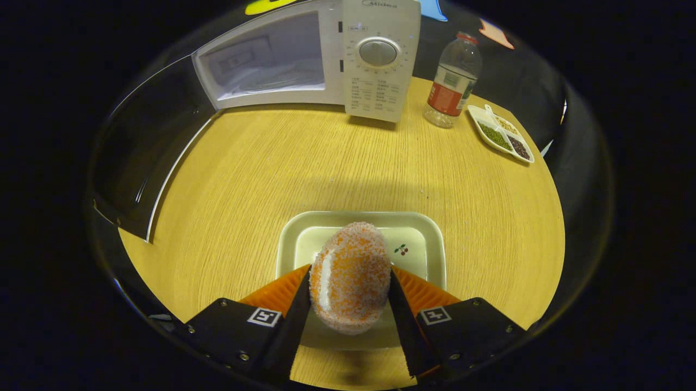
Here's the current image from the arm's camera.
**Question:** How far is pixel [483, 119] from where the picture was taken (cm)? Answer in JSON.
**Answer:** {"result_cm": 24.0}

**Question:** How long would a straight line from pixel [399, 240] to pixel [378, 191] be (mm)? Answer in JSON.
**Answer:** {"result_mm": 64}

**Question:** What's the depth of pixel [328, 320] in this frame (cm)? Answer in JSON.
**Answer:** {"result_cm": 9.2}

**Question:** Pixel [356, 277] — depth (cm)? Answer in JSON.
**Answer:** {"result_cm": 10.2}

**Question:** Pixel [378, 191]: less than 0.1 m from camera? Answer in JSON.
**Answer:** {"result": false}

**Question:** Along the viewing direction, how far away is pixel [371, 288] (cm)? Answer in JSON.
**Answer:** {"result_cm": 10.1}

